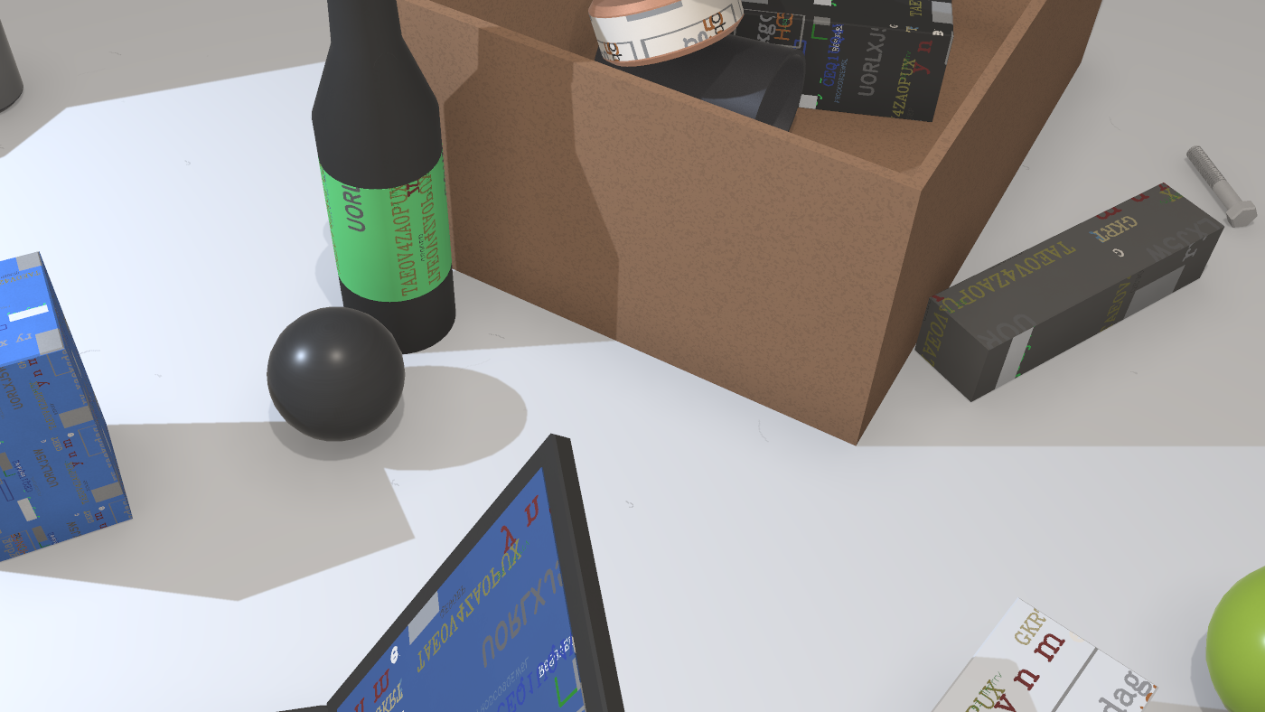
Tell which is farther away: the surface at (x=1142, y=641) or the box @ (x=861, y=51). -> the box @ (x=861, y=51)
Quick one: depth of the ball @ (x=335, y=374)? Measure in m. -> approx. 0.627 m
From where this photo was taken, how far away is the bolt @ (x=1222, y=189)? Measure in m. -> approx. 0.821 m
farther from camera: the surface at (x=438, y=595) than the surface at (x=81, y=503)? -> no
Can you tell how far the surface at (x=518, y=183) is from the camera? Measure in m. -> approx. 0.687 m
